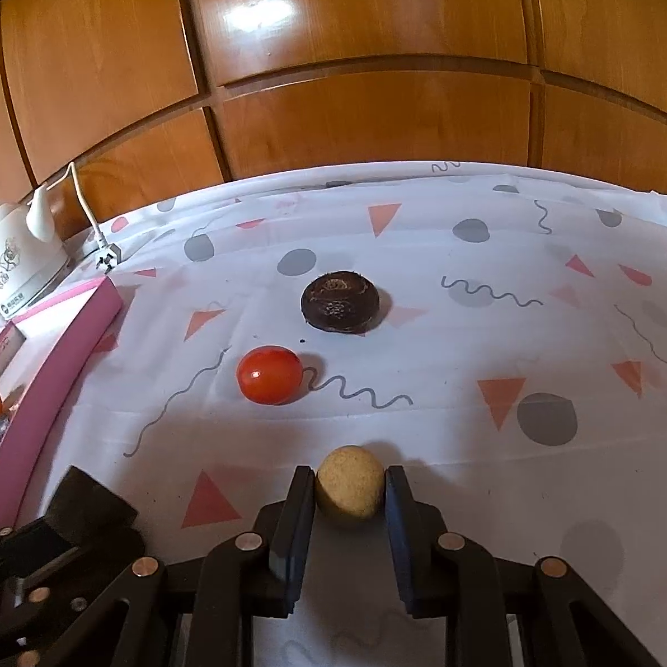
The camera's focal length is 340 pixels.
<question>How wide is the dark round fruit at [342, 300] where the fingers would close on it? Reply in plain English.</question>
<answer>It's about 4.3 cm across.</answer>
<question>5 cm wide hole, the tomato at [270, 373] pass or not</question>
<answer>Yes</answer>
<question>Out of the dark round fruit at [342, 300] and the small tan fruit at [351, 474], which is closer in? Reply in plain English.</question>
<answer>The small tan fruit sits closer.</answer>
